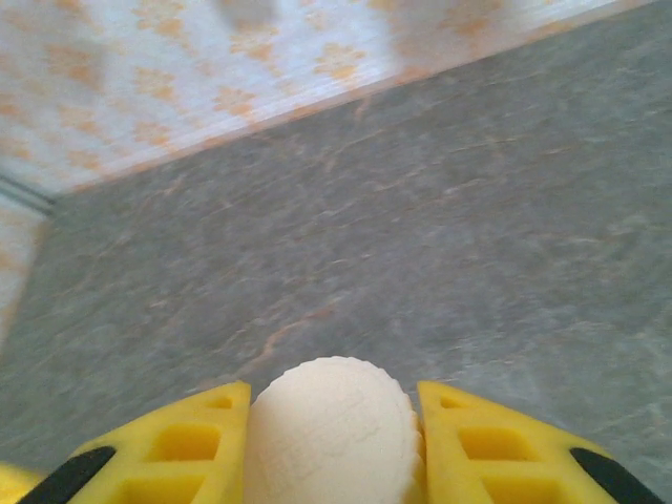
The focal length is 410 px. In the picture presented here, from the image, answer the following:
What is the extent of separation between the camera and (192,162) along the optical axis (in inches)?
22.06

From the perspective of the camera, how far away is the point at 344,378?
3.58 inches

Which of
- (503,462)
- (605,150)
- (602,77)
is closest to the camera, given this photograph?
(503,462)

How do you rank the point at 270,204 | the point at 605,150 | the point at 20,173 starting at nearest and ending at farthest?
the point at 605,150 < the point at 270,204 < the point at 20,173

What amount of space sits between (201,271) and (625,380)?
15.89 inches

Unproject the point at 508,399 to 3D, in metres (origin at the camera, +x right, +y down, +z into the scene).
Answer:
(0.119, 0.106, 0.287)

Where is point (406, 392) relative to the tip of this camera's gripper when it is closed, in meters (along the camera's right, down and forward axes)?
(0.051, 0.077, 0.225)

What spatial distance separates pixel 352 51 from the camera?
44.6 centimetres

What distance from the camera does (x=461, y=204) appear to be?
0.36m

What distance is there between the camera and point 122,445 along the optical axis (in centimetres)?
6.4

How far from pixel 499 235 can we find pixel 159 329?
36.9 cm

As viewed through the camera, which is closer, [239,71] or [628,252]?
[628,252]

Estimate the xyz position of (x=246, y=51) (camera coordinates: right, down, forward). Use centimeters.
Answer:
(-10.3, -21.6, 44.9)

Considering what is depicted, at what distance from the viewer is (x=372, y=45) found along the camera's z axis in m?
0.44

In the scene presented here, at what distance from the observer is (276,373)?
0.37 m

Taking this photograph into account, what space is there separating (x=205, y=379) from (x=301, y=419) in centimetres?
35.4

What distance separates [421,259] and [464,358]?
0.09 metres

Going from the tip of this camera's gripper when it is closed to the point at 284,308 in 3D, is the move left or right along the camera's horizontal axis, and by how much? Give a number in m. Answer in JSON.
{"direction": "left", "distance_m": 0.055}

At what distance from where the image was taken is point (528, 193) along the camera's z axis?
0.34 metres

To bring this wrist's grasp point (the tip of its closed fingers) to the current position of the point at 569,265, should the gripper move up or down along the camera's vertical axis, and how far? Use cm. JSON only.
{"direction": "up", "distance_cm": 2.3}

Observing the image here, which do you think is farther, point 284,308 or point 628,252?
point 284,308

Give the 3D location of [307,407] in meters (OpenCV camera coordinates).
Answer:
(-0.007, 0.034, 0.087)

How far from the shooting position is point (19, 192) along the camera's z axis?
2.172 ft

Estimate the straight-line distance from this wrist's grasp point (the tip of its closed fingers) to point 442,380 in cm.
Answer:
24.0

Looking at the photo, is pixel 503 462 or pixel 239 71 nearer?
pixel 503 462

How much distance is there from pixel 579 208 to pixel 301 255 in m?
0.25

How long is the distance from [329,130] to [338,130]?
0.01m
